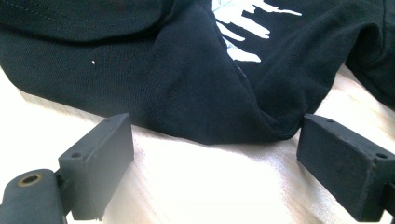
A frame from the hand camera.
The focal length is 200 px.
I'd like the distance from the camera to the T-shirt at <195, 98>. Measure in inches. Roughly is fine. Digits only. 4
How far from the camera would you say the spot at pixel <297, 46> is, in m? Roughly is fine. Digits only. 0.10
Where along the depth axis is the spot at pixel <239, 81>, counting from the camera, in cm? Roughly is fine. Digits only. 9
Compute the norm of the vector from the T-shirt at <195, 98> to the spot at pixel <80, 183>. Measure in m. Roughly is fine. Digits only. 0.06
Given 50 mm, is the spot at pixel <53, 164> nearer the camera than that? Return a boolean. false
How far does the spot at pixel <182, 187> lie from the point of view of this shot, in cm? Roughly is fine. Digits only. 10
